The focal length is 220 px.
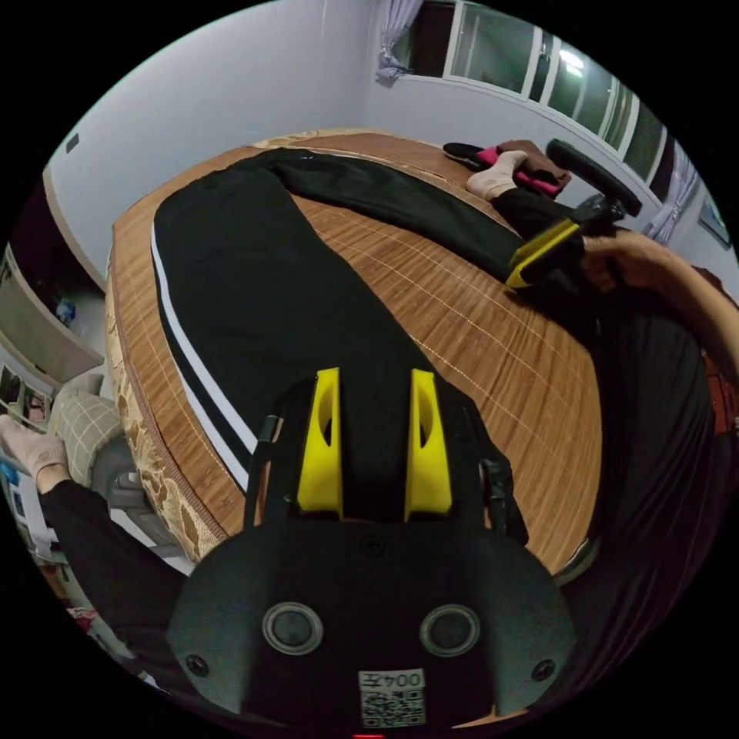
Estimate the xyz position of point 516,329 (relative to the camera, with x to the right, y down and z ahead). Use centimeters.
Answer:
(20.9, -6.7, 27.2)

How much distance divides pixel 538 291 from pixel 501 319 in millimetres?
113

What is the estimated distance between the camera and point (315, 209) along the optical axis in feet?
1.161

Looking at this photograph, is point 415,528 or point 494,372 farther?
point 494,372

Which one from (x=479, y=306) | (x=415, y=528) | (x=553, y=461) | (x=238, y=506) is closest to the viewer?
(x=415, y=528)

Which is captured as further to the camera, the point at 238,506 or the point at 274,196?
the point at 274,196

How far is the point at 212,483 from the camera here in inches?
6.12

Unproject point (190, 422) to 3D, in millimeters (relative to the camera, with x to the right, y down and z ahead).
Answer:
(-187, 47, 173)

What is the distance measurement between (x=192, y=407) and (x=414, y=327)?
260 millimetres

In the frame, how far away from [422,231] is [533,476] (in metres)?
0.412

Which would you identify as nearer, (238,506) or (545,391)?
(238,506)

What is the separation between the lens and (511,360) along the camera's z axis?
24.8 cm

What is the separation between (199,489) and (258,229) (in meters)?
0.378

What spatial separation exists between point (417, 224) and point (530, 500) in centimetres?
45.3

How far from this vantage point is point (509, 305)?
291 millimetres

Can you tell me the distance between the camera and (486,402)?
0.220 m

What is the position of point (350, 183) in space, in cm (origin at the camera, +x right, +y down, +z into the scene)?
(-5.1, -43.9, 38.0)

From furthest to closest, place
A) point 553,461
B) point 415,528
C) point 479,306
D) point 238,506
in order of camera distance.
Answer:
point 479,306 > point 553,461 > point 238,506 > point 415,528

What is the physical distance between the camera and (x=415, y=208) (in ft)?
1.156

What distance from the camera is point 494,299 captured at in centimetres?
29.1

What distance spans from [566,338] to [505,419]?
233 millimetres

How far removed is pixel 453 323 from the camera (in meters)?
0.261

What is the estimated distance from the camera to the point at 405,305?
10.44 inches
